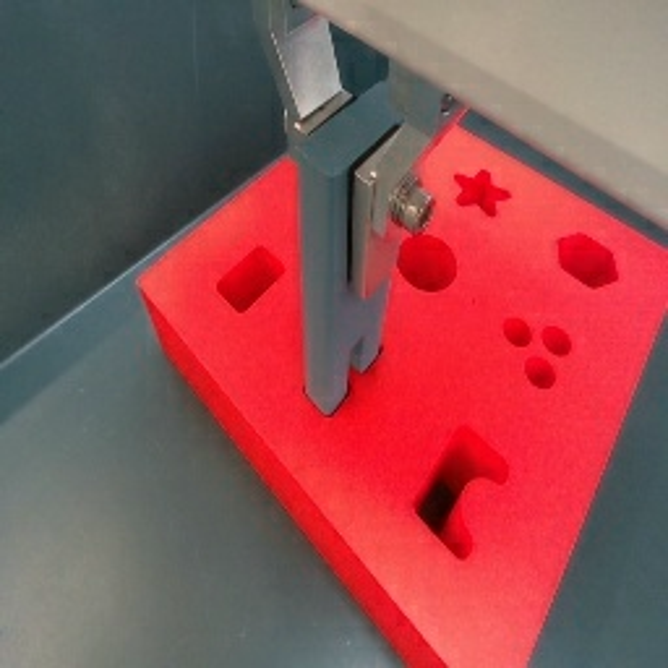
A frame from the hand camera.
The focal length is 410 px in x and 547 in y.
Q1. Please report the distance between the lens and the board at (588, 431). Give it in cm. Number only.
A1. 18.7

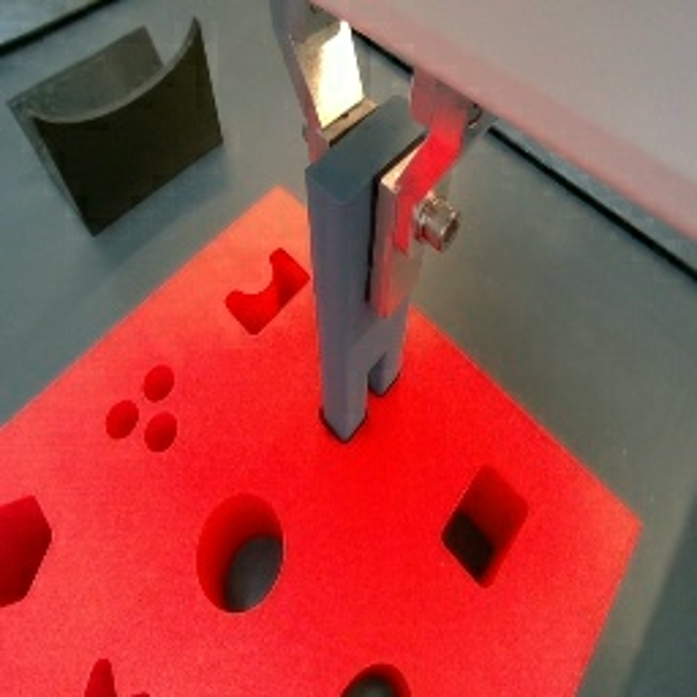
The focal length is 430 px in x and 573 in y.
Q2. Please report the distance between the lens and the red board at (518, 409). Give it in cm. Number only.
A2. 20.0

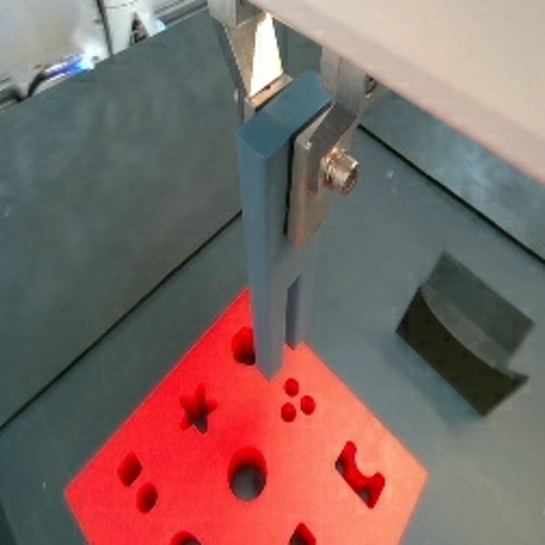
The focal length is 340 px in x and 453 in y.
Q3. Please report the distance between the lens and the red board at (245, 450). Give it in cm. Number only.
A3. 31.8

